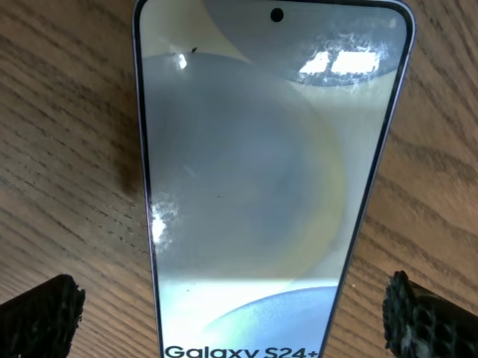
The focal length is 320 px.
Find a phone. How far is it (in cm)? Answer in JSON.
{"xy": [270, 76], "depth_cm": 9.0}
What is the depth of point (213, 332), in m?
0.14
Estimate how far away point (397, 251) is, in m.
0.13
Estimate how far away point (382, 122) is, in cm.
9.6
